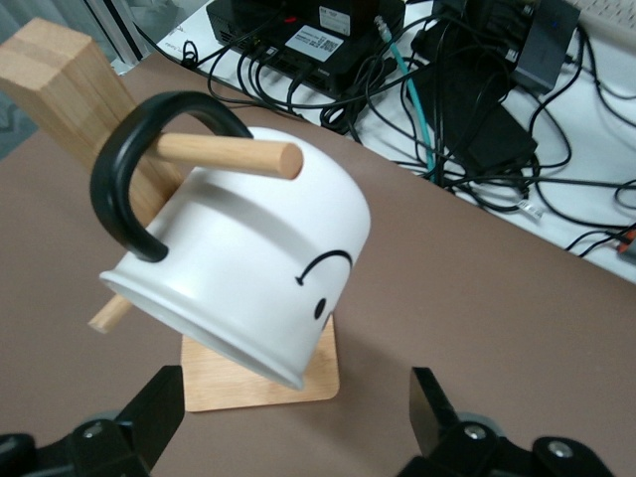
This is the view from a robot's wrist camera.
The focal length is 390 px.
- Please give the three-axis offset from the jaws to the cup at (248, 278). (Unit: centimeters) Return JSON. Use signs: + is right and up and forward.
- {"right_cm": -1.4, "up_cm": 5.3, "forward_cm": -2.8}
